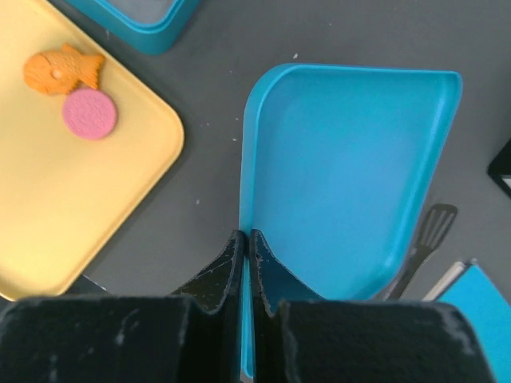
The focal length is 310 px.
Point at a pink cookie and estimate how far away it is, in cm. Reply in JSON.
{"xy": [89, 112], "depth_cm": 27.4}
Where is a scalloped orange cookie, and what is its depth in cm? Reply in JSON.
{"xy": [52, 72], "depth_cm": 25.6}
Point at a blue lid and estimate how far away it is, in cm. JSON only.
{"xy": [343, 141], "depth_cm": 18.7}
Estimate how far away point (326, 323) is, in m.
0.032
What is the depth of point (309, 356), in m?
0.030
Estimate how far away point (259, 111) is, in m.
0.125
